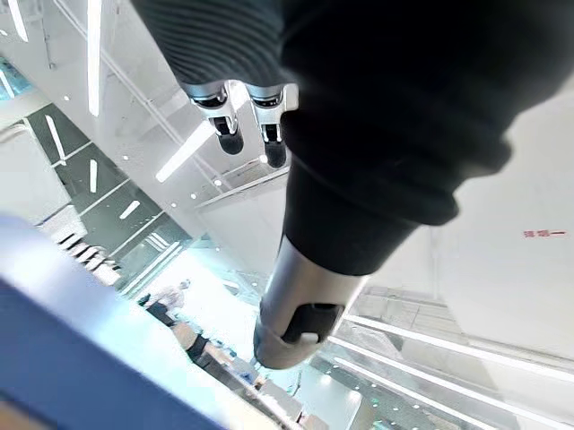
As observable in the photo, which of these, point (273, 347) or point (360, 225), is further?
point (273, 347)

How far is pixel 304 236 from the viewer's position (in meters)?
0.063

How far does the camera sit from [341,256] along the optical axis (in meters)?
0.066

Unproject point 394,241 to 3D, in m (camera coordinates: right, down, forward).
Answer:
(0.023, 0.003, 0.063)

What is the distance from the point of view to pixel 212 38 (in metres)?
0.065

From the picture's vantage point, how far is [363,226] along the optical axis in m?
0.060

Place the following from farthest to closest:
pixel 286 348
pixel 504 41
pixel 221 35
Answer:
1. pixel 286 348
2. pixel 221 35
3. pixel 504 41

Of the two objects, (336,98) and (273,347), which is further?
(273,347)

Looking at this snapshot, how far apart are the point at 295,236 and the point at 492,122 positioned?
42 millimetres

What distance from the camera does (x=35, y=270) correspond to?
245mm

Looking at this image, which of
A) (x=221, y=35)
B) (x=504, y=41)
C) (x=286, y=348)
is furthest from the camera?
(x=286, y=348)

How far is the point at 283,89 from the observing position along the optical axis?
0.393ft

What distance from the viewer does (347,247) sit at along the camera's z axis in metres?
0.064

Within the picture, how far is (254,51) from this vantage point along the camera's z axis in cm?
6.8

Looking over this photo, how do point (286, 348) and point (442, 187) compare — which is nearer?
point (442, 187)

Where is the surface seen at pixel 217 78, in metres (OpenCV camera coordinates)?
(-0.022, -0.045, 0.083)

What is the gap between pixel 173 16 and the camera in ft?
0.198

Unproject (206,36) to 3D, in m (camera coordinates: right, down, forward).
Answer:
(-0.020, -0.044, 0.064)

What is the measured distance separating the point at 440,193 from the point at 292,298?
4.4cm

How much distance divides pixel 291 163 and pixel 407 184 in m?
0.024

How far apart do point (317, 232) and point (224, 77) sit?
56 mm

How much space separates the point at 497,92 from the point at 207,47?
0.204 feet
